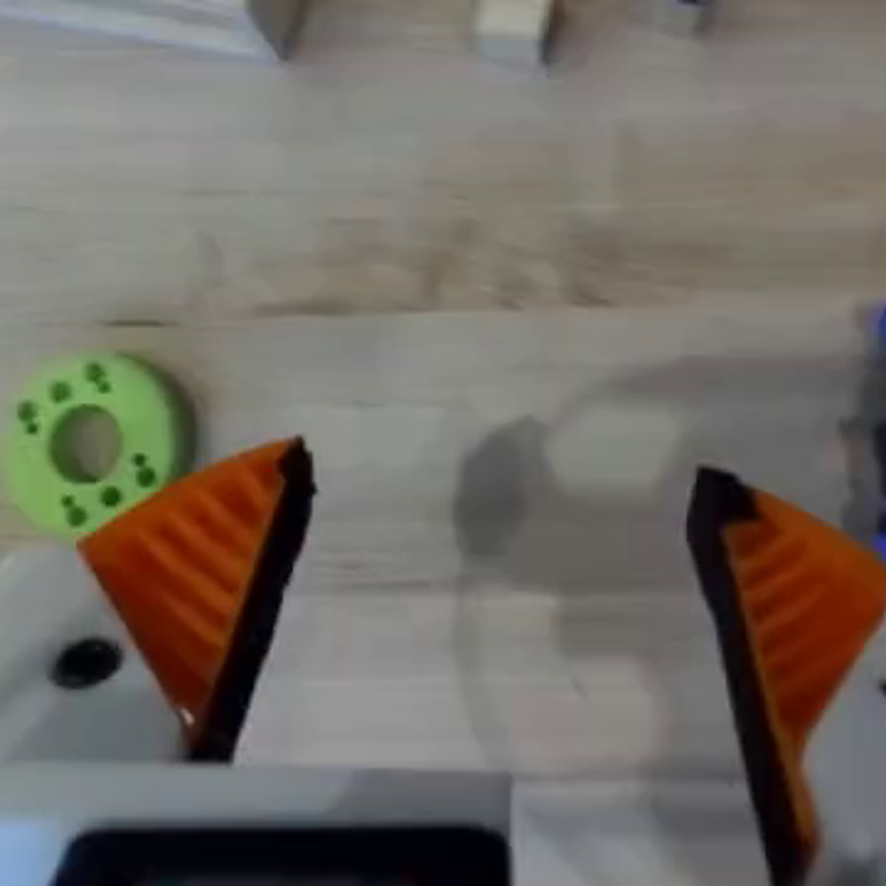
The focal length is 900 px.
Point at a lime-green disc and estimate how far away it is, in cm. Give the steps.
Position in the image: (67, 500)
Opposite edges: (4, 488), (165, 388)
Size in pixels = sqrt((165 - 4)^2 + (488 - 388)^2) = 190 px
Actual size ≈ 9.2 cm
Distance = focal length * actual size / size in pixels = 900 * 9.2 / 190 = 43.6 cm
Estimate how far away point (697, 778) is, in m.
0.410
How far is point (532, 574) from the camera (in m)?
0.421
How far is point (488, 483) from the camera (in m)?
0.426
